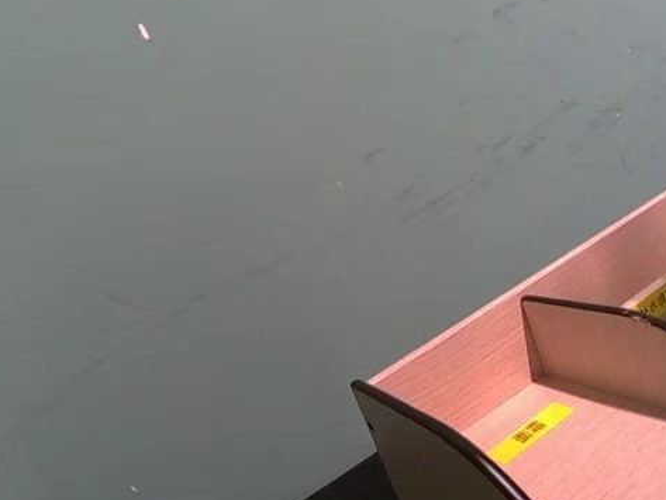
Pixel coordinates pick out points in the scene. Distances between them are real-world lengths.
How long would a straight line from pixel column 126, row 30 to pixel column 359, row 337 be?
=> about 27.4 cm
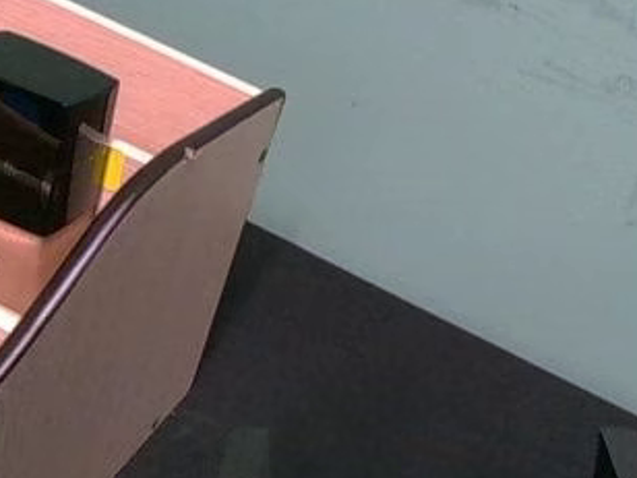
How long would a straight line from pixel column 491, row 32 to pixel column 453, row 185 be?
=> about 8.4 cm
